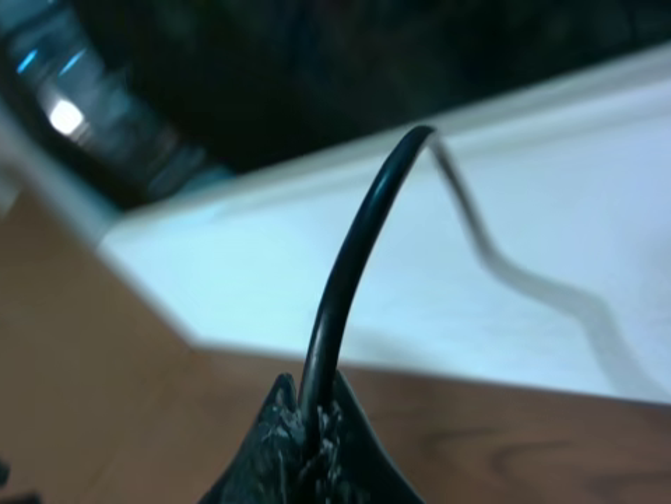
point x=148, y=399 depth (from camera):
106 cm
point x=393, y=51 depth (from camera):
128 cm
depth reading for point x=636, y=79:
33 cm
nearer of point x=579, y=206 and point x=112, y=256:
point x=579, y=206
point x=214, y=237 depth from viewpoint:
73 cm
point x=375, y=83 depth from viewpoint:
134 cm
